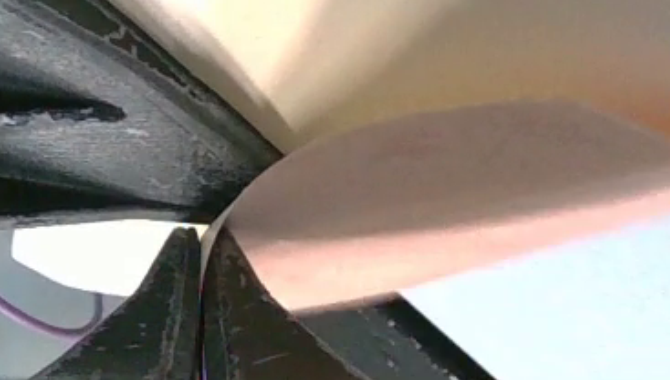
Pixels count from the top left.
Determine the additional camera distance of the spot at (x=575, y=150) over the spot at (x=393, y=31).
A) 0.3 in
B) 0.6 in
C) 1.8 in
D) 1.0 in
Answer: D
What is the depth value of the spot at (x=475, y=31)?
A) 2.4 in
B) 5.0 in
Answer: B
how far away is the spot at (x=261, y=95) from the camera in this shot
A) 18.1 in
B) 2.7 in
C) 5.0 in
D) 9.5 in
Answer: C
